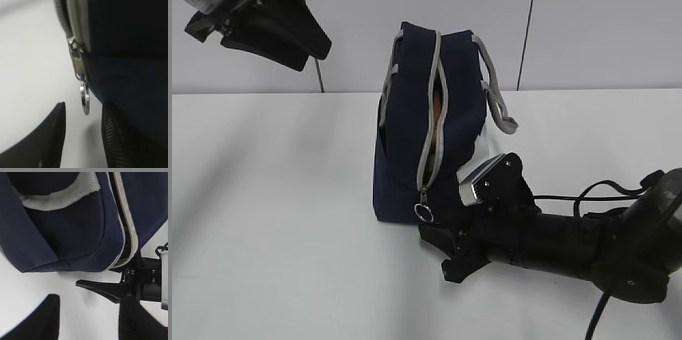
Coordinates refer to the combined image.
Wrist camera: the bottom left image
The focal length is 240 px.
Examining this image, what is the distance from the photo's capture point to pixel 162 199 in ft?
0.769

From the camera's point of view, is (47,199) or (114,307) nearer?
(47,199)

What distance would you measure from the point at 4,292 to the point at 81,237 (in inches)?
8.52

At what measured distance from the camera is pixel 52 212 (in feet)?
0.729

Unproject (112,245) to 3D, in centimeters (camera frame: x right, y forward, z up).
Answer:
(2.4, 20.7, 0.9)

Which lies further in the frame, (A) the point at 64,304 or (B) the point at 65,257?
(A) the point at 64,304

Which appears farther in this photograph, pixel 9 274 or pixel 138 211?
pixel 9 274

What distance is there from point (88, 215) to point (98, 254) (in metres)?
0.036

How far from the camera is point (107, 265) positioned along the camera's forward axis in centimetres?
23.8

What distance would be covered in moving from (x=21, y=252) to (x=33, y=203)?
0.310 feet

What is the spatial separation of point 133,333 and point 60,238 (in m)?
0.151

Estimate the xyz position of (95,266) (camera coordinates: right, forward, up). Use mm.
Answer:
(11, 236, -10)

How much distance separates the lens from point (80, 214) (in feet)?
0.644

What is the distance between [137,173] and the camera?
0.774 feet

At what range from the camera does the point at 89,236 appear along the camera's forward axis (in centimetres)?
19.9

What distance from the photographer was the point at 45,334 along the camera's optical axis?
8.4 cm

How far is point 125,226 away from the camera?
236mm
